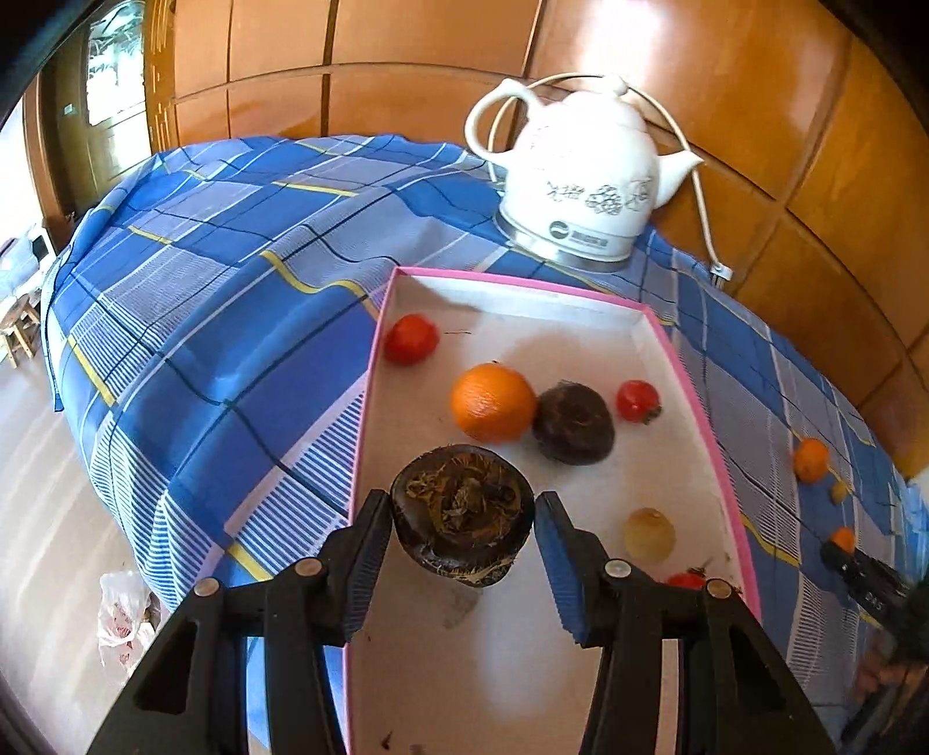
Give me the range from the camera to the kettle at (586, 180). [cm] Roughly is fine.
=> approx. 24 cm
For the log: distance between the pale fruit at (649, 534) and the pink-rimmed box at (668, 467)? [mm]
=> approx. 65 mm
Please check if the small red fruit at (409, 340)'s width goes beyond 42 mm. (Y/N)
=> N
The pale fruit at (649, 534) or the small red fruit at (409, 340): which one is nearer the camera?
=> the pale fruit
